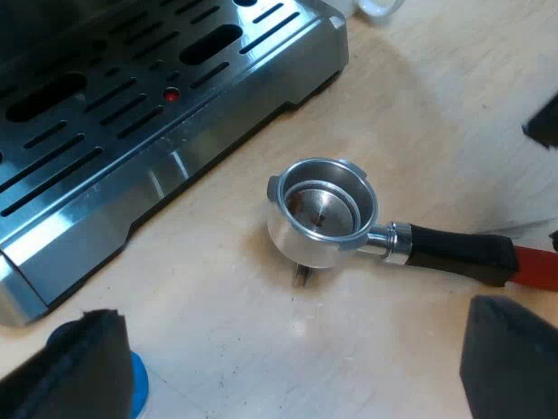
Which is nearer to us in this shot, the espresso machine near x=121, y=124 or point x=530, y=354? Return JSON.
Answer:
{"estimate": "point x=530, y=354"}
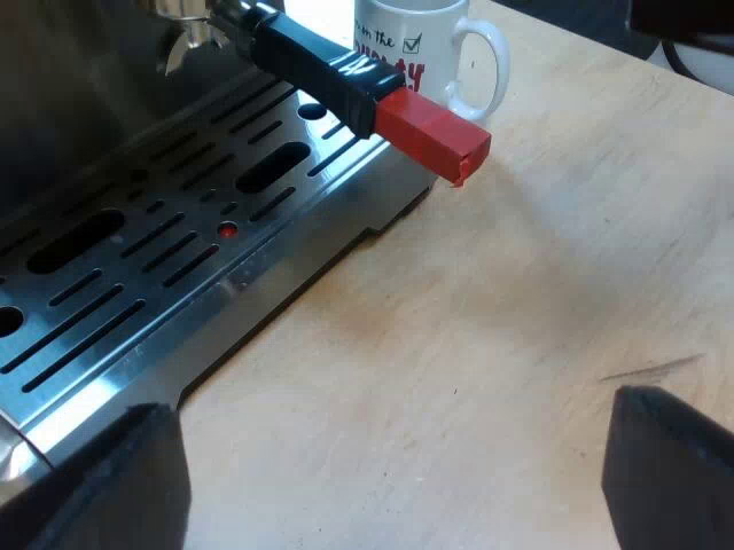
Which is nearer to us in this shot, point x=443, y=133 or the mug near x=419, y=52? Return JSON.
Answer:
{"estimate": "point x=443, y=133"}
